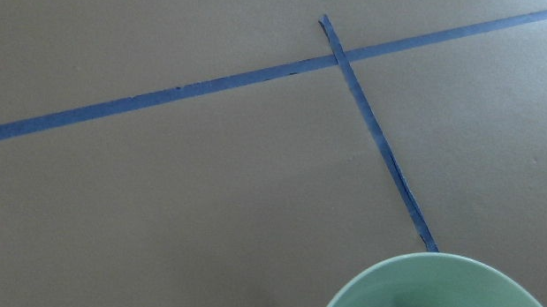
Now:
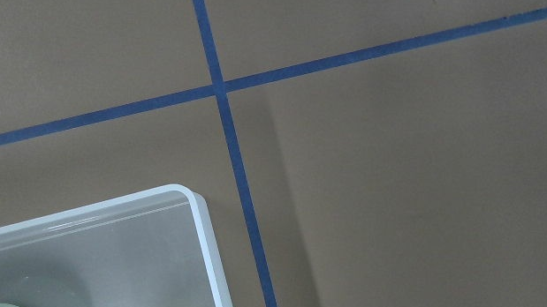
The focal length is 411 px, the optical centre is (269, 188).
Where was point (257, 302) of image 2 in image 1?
out of view
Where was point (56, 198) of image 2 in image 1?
out of view
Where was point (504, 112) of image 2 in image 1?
[189, 206]
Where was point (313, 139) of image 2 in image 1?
out of view
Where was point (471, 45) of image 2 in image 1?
[133, 123]
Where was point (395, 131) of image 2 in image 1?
[16, 250]
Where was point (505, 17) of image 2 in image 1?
[177, 88]
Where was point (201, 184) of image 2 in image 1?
out of view
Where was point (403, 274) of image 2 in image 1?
out of view
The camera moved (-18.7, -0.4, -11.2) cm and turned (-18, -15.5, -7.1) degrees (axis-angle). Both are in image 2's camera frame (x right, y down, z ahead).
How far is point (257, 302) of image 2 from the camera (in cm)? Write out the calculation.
In image 1: out of view, so can't triangulate
Depth ≈ 37.0 cm
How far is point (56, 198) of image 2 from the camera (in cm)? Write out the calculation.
In image 1: out of view, so can't triangulate
Depth ≈ 36.4 cm
